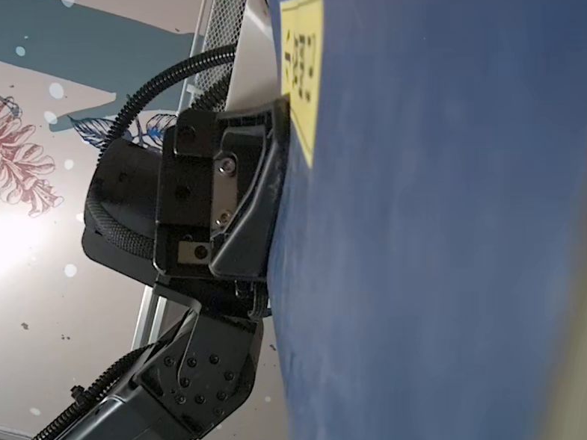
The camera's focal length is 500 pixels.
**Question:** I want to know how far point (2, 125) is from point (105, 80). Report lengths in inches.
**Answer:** 5.5

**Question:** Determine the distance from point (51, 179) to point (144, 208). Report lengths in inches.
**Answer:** 16.9

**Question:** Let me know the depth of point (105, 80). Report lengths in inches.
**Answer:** 25.1

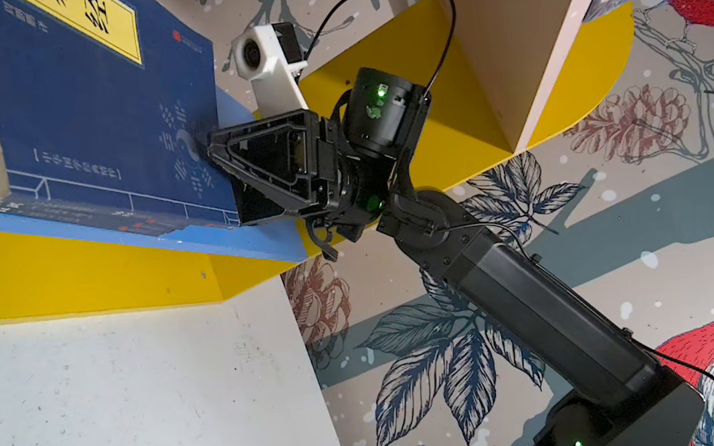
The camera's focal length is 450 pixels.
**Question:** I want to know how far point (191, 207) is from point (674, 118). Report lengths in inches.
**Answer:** 30.3

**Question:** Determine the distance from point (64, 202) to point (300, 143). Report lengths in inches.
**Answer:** 6.9

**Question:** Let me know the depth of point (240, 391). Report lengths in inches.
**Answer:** 21.5

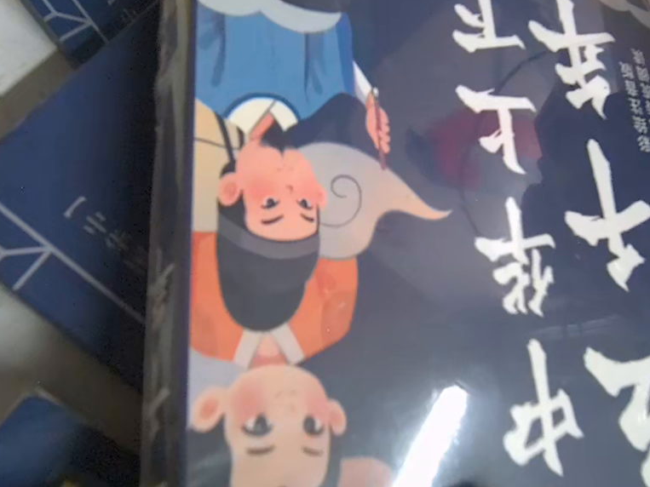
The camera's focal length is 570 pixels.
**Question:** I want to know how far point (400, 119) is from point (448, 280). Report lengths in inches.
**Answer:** 1.2

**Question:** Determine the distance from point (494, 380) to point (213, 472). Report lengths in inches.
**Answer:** 2.1

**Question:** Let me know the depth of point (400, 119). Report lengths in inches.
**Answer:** 4.5

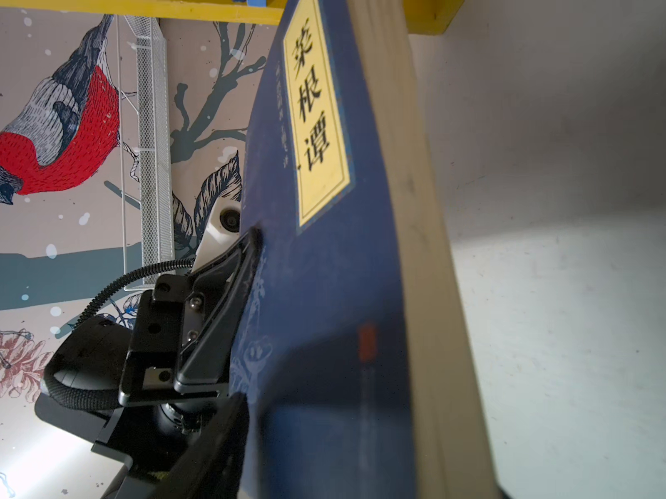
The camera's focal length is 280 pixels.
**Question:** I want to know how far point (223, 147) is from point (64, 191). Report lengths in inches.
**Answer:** 11.8

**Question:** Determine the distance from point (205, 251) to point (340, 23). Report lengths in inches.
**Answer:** 7.3

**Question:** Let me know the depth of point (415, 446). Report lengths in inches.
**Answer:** 1.9

